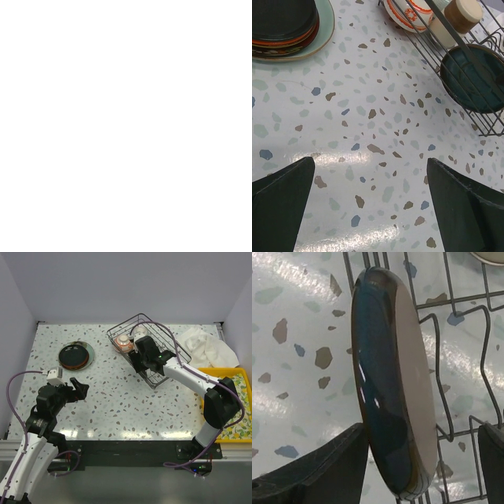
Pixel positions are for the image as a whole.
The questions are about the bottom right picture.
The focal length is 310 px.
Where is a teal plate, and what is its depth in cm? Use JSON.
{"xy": [391, 389], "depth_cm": 13.0}
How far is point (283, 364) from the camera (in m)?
0.260
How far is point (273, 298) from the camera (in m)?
0.252
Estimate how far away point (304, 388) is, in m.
0.264
